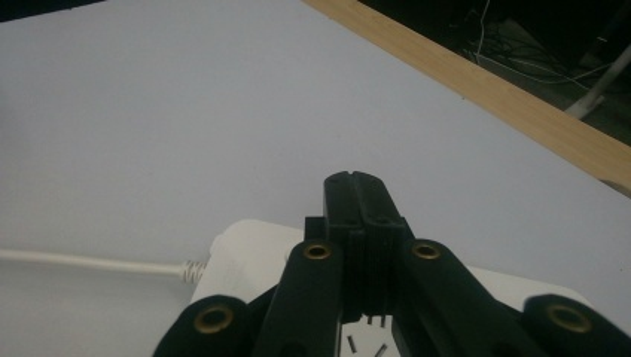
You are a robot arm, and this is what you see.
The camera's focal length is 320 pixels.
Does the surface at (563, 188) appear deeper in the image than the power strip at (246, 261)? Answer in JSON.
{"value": true}

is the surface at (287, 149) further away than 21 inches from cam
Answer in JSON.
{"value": false}

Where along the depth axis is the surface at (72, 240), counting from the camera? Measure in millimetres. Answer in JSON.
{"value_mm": 207}

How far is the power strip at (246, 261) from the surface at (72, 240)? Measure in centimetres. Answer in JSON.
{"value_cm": 12.6}

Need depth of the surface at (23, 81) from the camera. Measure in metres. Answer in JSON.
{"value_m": 0.303}

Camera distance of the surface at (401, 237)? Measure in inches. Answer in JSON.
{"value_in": 3.0}

